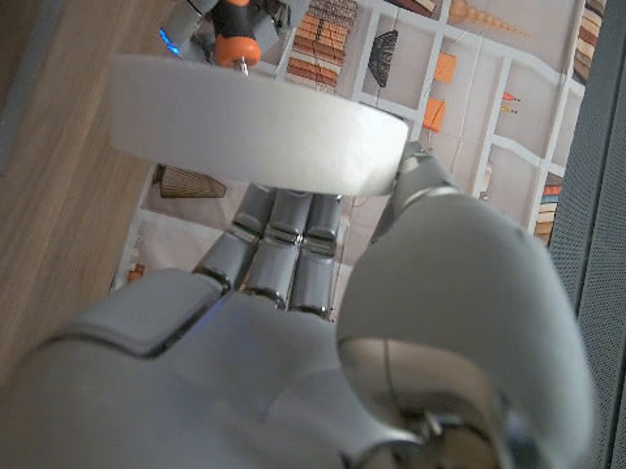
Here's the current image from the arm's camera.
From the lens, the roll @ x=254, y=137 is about 0.080 meters away.
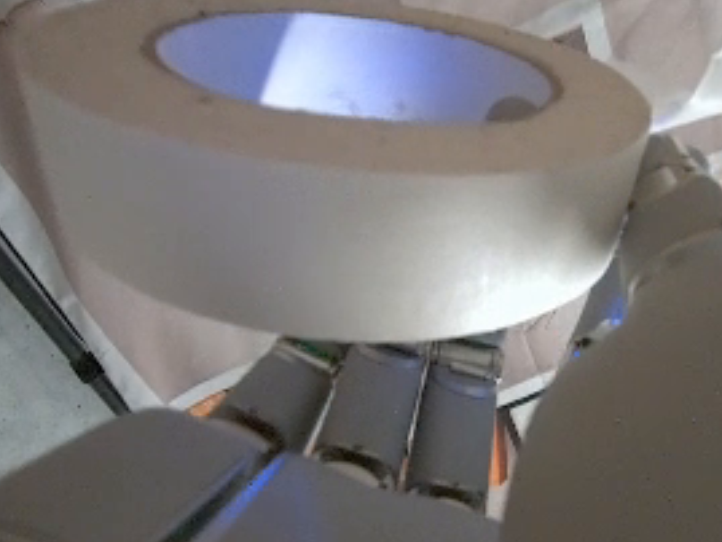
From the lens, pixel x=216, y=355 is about 0.669 meters away.
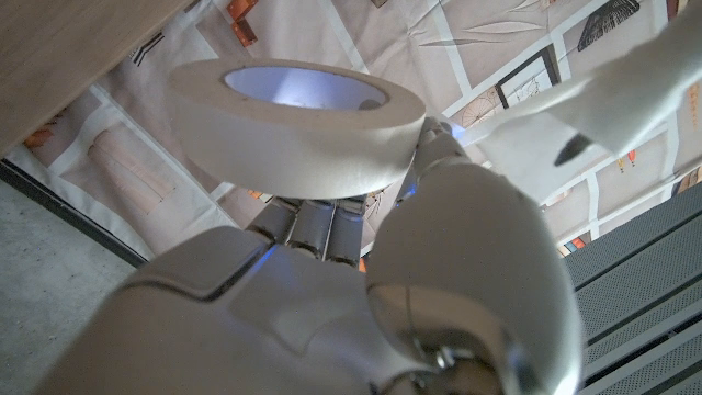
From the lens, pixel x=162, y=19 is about 0.349 meters away.
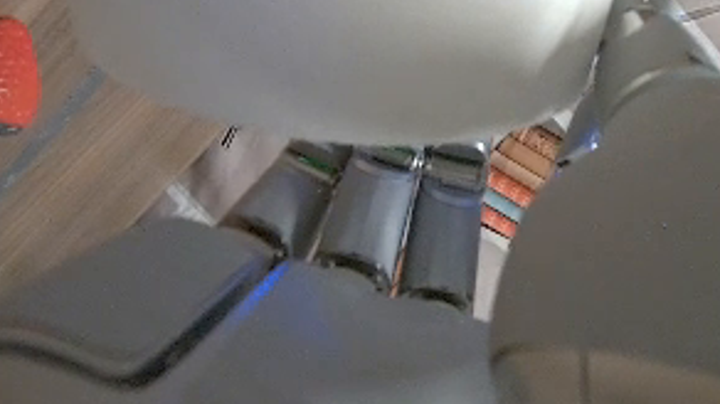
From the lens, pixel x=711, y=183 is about 0.052 meters away.
